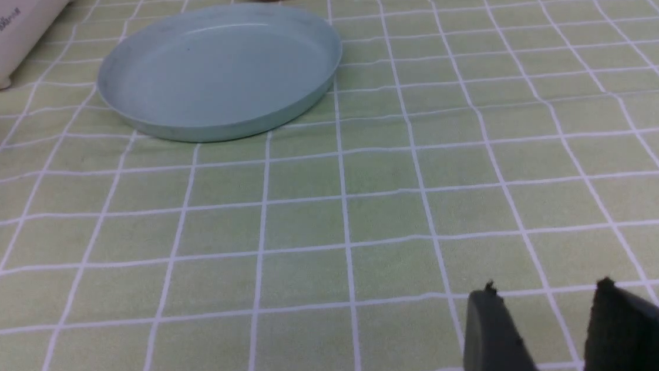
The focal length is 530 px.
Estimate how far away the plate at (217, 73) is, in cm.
40.2
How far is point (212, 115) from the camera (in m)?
0.390
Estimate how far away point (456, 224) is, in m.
0.297
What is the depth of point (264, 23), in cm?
47.9
